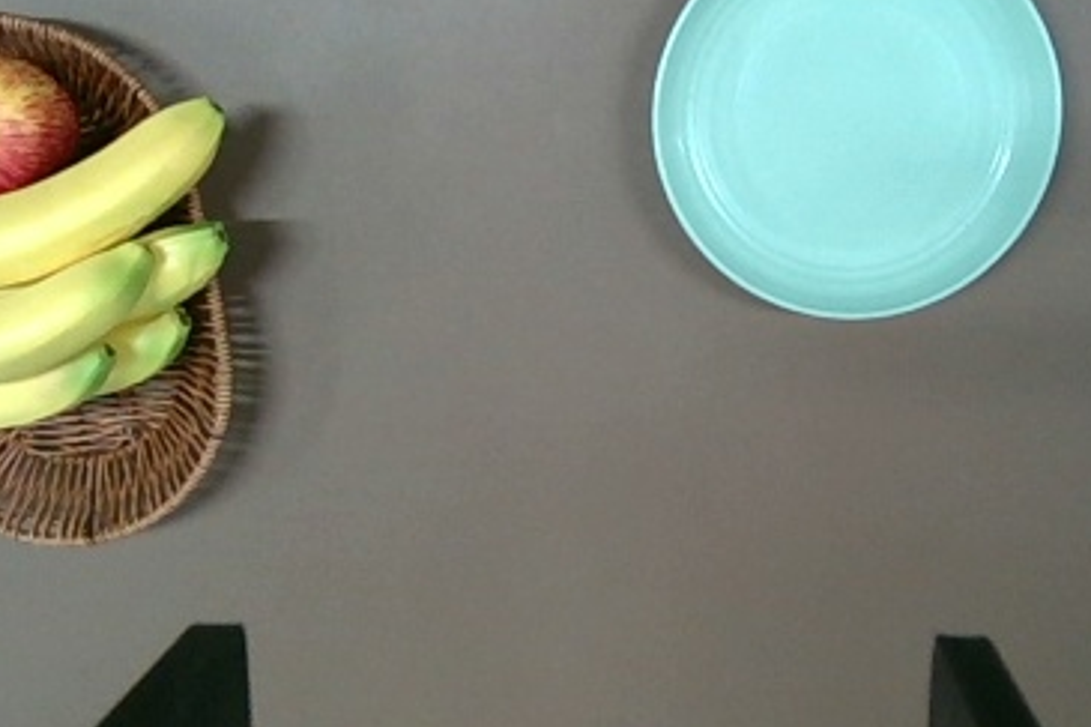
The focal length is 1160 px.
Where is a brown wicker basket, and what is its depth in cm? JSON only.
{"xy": [79, 477], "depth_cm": 62.5}
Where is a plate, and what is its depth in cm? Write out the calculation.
Pixel: (856, 85)
Endpoints: (653, 113), (1059, 113)
Span in the image = 1059 - 653 = 406 px
Actual span: about 19.7 cm
Distance from the camera = focal length * actual span / span in the image = 1160 * 19.7 / 406 = 56.3 cm
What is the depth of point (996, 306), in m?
0.60
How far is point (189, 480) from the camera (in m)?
0.61
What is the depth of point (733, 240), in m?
0.59
